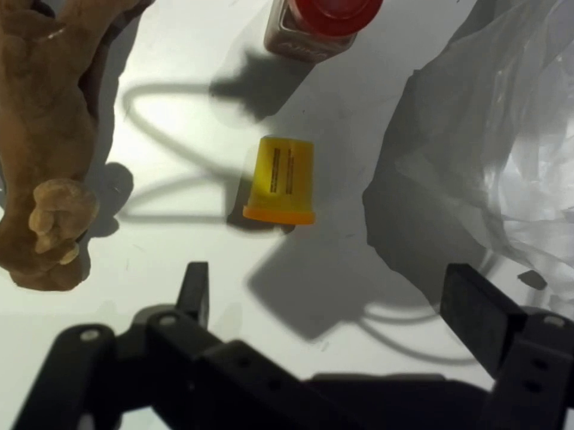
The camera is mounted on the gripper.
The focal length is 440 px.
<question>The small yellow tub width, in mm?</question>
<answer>Approx. 42 mm.</answer>
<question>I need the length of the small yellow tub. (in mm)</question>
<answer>Approx. 59 mm.</answer>
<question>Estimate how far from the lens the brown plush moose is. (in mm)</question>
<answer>Approx. 231 mm.</answer>
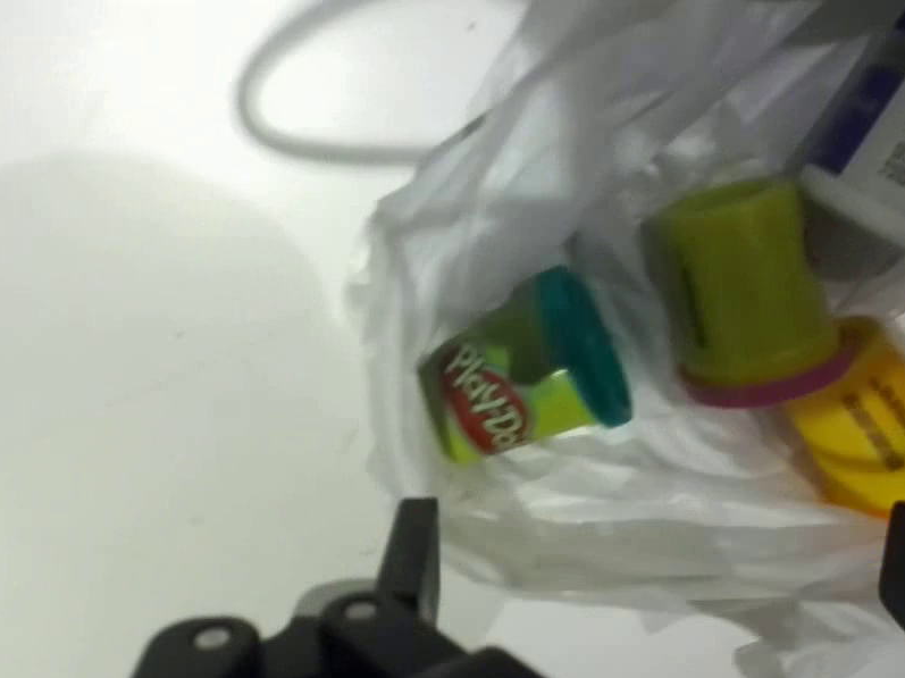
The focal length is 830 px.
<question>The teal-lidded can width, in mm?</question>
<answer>Approx. 40 mm.</answer>
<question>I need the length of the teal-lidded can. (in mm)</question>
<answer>Approx. 57 mm.</answer>
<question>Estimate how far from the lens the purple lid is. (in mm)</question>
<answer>Approx. 227 mm.</answer>
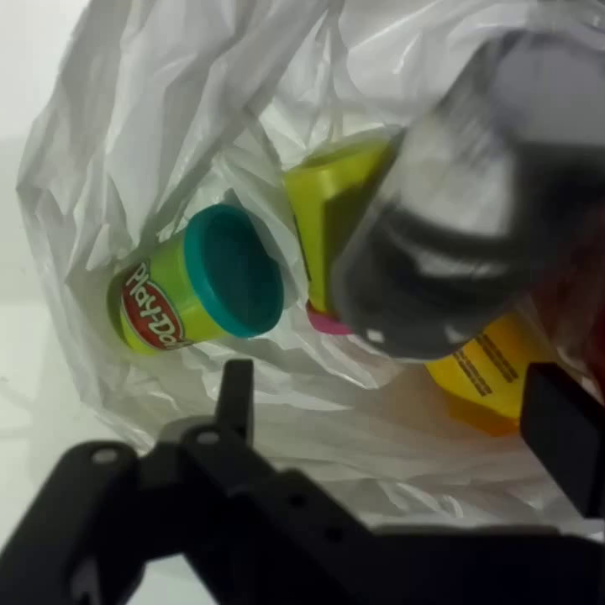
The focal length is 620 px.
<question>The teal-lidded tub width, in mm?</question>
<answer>Approx. 40 mm.</answer>
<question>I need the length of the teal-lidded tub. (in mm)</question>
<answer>Approx. 64 mm.</answer>
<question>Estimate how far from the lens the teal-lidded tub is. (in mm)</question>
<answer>Approx. 207 mm.</answer>
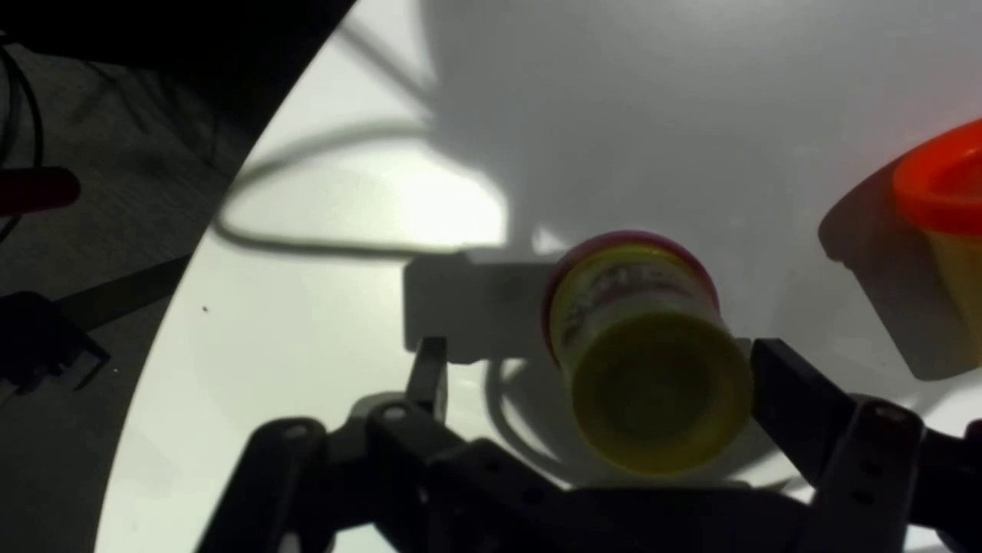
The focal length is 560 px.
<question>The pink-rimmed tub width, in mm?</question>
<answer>Approx. 36 mm.</answer>
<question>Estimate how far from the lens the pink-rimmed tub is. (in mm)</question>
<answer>Approx. 121 mm.</answer>
